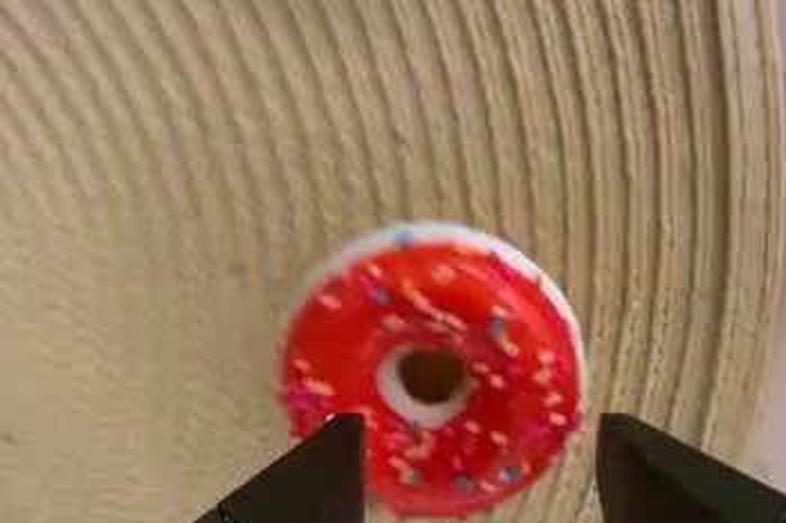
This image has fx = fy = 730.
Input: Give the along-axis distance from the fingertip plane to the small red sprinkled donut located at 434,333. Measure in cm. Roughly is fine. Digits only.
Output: 1
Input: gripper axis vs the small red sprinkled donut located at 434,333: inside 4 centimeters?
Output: Yes.
